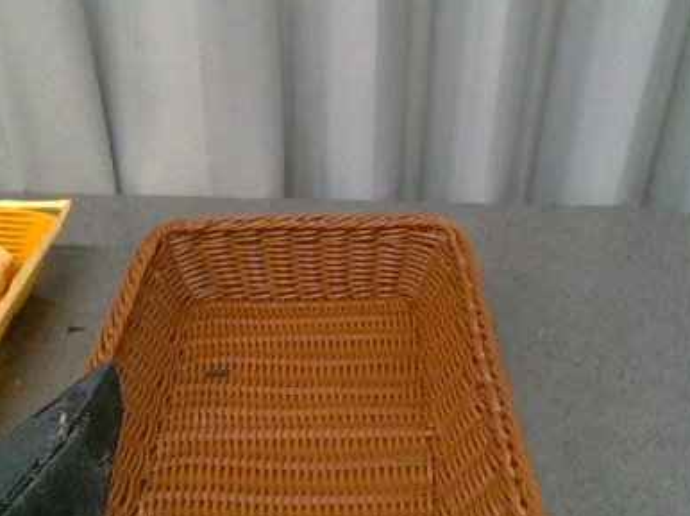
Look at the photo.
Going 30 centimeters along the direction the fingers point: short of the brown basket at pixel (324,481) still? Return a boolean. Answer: False
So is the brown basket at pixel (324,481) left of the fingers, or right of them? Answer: left
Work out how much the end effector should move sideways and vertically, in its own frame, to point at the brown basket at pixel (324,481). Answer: Left 1.9 centimeters, down 26.4 centimeters
